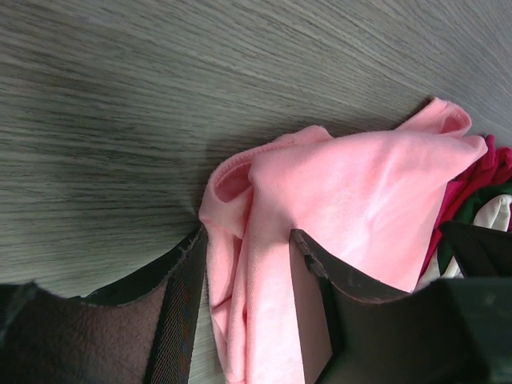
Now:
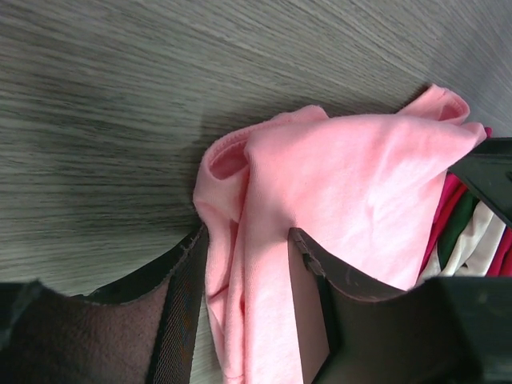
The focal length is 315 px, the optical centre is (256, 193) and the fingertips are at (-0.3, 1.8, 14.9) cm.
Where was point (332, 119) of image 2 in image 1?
[334, 140]
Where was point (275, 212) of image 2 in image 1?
[277, 230]
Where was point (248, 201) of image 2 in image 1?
[252, 220]
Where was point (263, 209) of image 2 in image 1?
[266, 226]
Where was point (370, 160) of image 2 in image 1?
[371, 178]
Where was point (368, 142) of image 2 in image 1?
[369, 160]
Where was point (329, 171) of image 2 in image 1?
[330, 191]
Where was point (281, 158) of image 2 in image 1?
[283, 180]
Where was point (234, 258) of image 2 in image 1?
[238, 272]
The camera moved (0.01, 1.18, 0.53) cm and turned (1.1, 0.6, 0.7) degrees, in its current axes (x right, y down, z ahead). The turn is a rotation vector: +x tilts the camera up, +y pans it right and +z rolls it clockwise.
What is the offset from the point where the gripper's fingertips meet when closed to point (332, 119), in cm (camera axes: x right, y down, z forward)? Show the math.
Match in image 1: (334, 140)
Lens distortion: small
Without the rotation = (334, 140) rotated by (-1.1, -0.6, -0.7) degrees = (330, 145)
Shift in y = 145 - 119 = 26 px
Pixels from centre = 145 - 193 = -48 px
Depth = (focal length × move down - pixels from centre × move ahead) / shift = (315 × 1.18 - (-48) × 0.53) / 26 = (371.7 - (-25.44)) / 26 = 397.14 / 26 = 15.3 cm
Right of the camera = (x - centre x) × depth / focal length = (332 - 256) × 15.3 / 315 = 3.7 cm
Down from the camera = (y - centre y) × depth / focal length = (119 - 193) × 15.3 / 315 = -3.6 cm
Offset = (right, down, depth) - fingertips = (3.7, -3.6, 15.3) - (-0.3, 1.8, 14.9) = (4.0, -5.4, 0.4) cm
Between the fingers? no
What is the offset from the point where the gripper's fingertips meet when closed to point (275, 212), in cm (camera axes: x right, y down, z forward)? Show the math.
Match in image 1: (277, 230)
Lens distortion: small
Without the rotation = (277, 230) rotated by (-1.1, -0.6, -0.7) degrees = (274, 236)
Shift in y = 236 - 212 = 24 px
Pixels from centre = 236 - 193 = 43 px
Depth = (focal length × move down - pixels from centre × move ahead) / shift = (315 × 1.18 - 43 × 0.53) / 24 = (371.7 - 22.79) / 24 = 348.91 / 24 = 14.5 cm
Right of the camera = (x - centre x) × depth / focal length = (275 - 256) × 14.5 / 315 = 0.9 cm
Down from the camera = (y - centre y) × depth / focal length = (212 - 193) × 14.5 / 315 = 0.9 cm
Offset = (right, down, depth) - fingertips = (0.9, 0.9, 14.5) - (-0.3, 1.8, 14.9) = (1.2, -0.9, -0.4) cm
Between the fingers? yes
